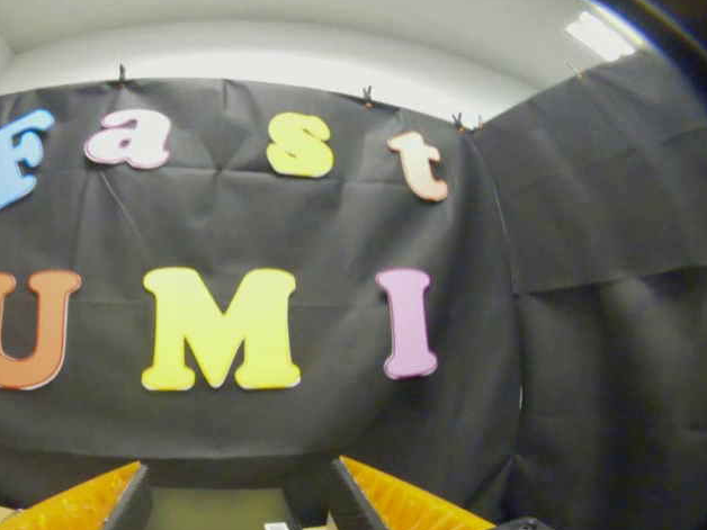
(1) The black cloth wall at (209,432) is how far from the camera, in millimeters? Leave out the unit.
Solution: 624
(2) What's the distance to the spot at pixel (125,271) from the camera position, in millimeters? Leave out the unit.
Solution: 704
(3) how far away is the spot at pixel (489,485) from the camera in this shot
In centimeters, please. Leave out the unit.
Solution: 88.9
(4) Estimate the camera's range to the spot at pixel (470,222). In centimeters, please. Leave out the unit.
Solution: 117.5
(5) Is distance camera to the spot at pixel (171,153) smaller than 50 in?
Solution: Yes.
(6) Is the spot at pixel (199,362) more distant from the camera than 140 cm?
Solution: No.
